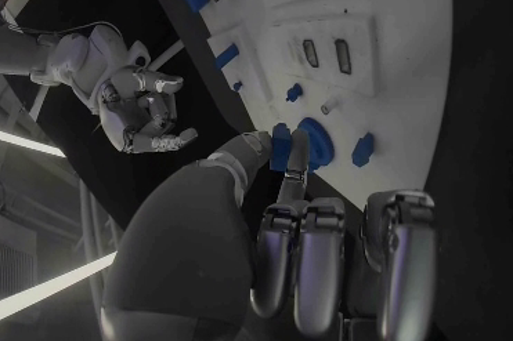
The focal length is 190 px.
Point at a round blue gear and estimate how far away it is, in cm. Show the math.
Pixel: (322, 152)
Endpoints: (312, 119), (323, 164)
Span in pixels = √((323 - 312)² + (164 - 119)²) = 46 px
True span ≈ 5.4 cm
Depth = focal length · true span / span in pixels = 190 · 5.4 / 46 = 22.3 cm
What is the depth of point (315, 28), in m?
0.128
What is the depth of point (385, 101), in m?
0.119
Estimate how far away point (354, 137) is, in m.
0.177
